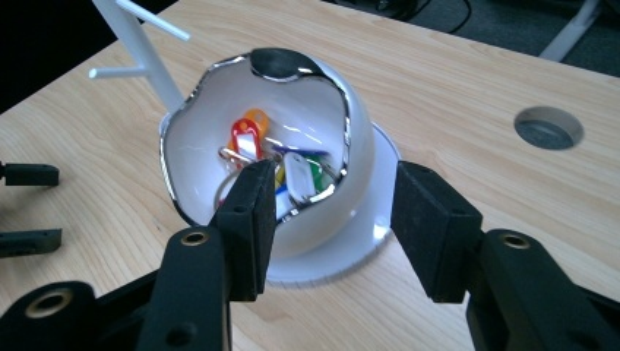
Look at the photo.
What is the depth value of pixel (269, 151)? Roughly 24.6 centimetres.
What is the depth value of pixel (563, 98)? Roughly 27.9 centimetres.
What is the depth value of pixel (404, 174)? Roughly 9.6 centimetres.
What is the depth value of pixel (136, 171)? Roughly 31.5 centimetres.
